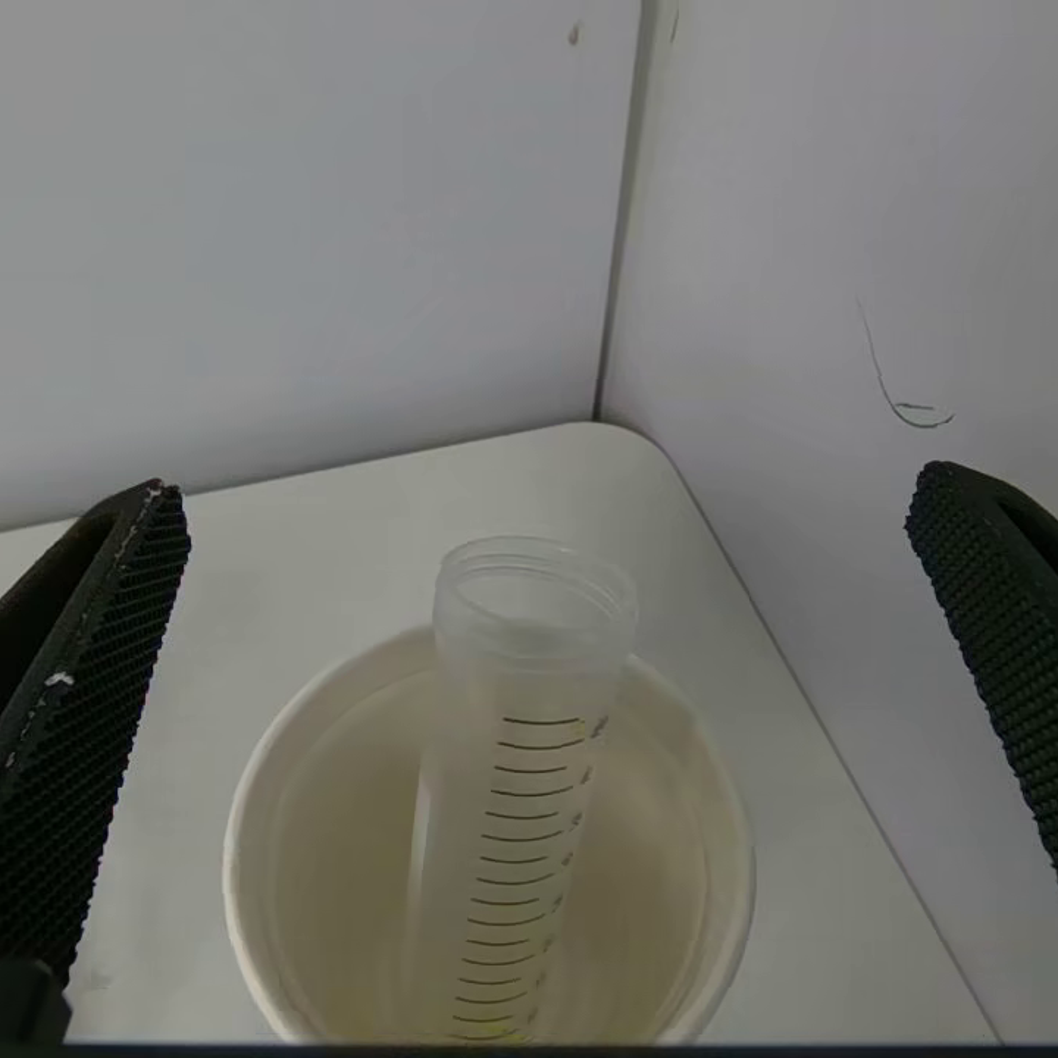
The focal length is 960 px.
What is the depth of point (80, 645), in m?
0.10
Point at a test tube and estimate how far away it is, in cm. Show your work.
Position in the image: (490, 805)
Edges: (419, 784), (589, 799)
Size in the image = √((589 − 419)² + (799 − 784)²) = 171 px
Physical size ≈ 2.8 cm
Depth = focal length × physical size ÷ size in the image = 960 × 2.8 ÷ 171 = 15.7 cm
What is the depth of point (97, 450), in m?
0.30
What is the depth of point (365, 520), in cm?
30.5
